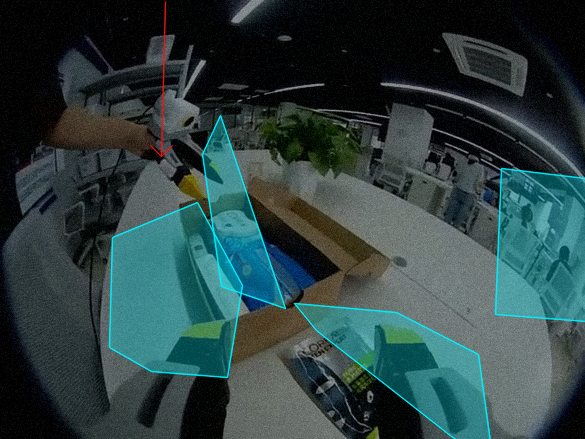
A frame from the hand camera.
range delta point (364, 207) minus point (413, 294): 37.3 cm.
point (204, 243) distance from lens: 34.2 cm.
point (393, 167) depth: 288.6 cm.
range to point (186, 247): 35.0 cm.
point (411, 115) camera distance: 387.1 cm.
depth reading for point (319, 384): 17.1 cm.
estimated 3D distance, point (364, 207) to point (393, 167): 276.4 cm.
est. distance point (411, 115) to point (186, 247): 578.1 cm.
